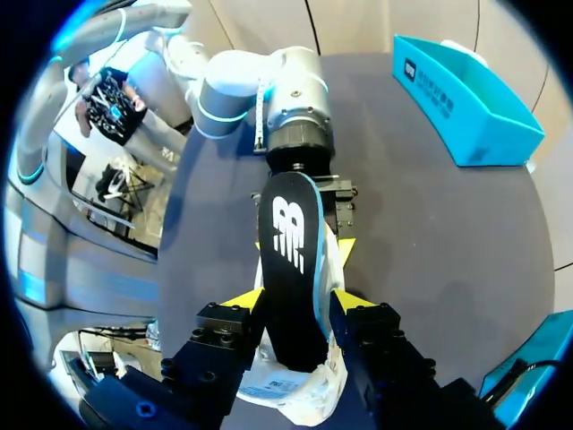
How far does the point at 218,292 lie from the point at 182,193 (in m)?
0.253

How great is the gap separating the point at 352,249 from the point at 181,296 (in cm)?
31.7

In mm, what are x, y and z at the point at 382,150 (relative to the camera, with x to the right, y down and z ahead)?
(150, -125, 299)

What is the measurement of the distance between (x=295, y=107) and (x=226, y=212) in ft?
0.699

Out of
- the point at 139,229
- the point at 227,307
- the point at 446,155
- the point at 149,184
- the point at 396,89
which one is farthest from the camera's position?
the point at 149,184

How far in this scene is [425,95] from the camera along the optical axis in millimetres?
275

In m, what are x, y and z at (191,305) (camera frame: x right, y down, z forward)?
(-0.195, 0.155, 0.276)

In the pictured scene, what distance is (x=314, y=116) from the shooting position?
0.225m

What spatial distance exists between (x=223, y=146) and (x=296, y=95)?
0.254m

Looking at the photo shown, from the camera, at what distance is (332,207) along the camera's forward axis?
23.2 cm

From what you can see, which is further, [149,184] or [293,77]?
[149,184]

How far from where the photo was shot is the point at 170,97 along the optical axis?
141.0cm

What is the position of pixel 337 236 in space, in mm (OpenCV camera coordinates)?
(46, 19, 224)

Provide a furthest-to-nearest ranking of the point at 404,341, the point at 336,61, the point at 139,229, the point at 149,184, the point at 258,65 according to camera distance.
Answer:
1. the point at 149,184
2. the point at 139,229
3. the point at 336,61
4. the point at 258,65
5. the point at 404,341

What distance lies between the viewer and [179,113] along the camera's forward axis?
1693mm

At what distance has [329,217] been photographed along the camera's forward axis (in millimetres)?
238

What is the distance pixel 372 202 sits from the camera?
0.271 m

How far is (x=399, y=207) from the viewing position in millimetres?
258

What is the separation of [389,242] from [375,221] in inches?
1.46

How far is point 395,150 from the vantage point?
294 millimetres

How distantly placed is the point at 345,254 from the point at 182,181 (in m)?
0.409

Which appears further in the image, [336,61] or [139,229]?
[139,229]

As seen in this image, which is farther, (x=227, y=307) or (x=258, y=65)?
(x=258, y=65)
